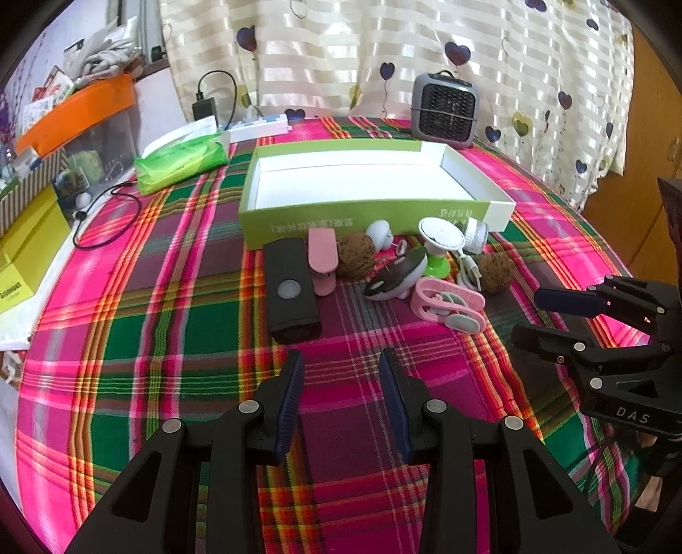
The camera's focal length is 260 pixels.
Answer this for the image: pixel (231, 433) closer to the camera than pixel (528, 353)?

Yes.

Estimate how far from the lens pixel (374, 145) is. [cm] Roughly is fine.

28

What's the straight distance from pixel (383, 175) over to pixel (321, 88) in cm? Roughly is fine.

34

